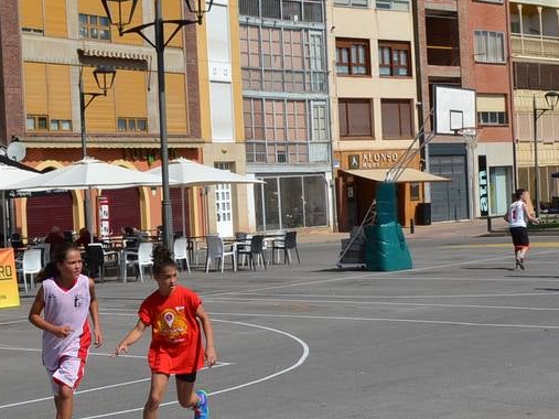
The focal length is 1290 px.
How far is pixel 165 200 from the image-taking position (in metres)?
26.1

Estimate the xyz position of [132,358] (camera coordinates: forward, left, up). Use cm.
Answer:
(1600, 183, -186)

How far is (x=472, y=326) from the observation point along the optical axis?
58.6 feet

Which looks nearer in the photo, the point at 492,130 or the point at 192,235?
the point at 192,235

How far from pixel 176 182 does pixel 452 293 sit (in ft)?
34.3

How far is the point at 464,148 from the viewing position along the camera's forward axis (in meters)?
61.9

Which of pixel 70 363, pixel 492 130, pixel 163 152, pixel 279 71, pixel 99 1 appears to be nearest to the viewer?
pixel 70 363

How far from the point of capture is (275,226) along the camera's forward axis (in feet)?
172

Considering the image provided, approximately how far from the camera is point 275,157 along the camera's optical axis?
52821 millimetres

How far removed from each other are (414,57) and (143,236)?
28.6m

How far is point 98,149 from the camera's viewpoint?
4272 centimetres

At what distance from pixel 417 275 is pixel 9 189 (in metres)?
9.34

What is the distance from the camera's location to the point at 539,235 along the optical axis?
45206 millimetres

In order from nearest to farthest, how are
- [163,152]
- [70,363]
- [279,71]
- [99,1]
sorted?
[70,363], [163,152], [99,1], [279,71]

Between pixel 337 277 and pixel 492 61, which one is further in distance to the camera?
pixel 492 61

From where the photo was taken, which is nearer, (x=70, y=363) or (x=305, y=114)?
(x=70, y=363)

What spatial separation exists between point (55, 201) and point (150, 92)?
623cm

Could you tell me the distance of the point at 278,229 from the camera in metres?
52.4

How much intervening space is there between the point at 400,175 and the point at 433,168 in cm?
733

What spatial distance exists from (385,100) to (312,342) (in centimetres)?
4253

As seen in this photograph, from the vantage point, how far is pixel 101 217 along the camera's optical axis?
140 feet

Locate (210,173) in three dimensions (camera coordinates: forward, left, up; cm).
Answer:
(3320, 180, 93)

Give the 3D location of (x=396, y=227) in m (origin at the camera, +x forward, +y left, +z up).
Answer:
(29.99, -2.70, -0.42)
